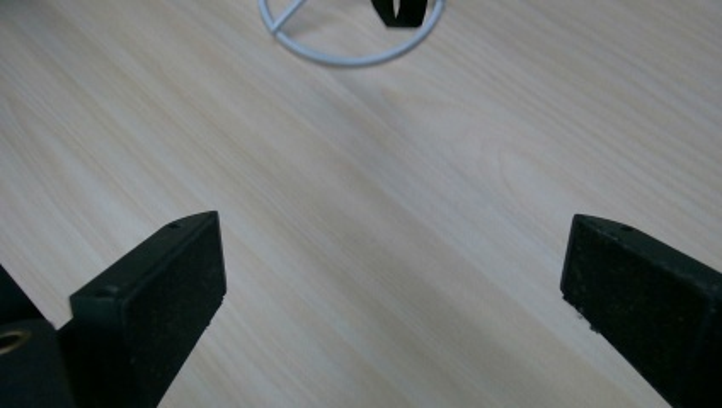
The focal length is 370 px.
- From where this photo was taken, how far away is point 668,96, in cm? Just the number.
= 24
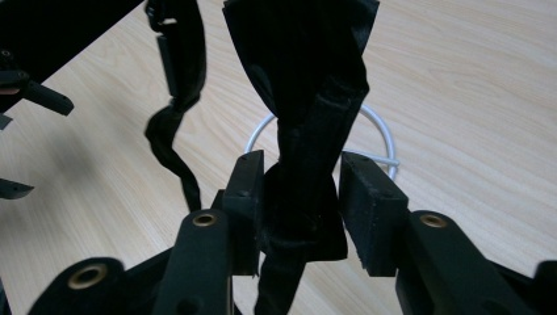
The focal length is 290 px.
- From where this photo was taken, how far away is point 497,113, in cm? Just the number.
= 23
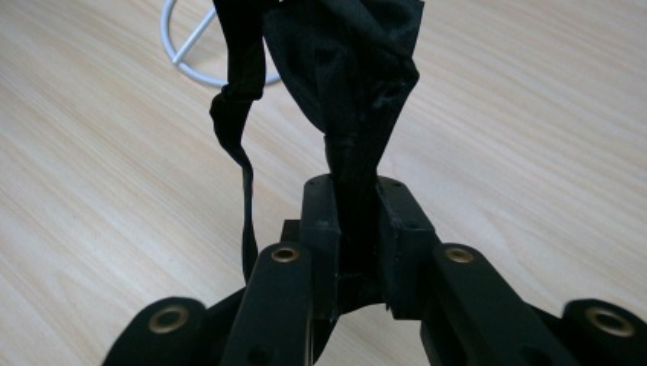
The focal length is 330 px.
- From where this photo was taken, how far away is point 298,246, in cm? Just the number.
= 7
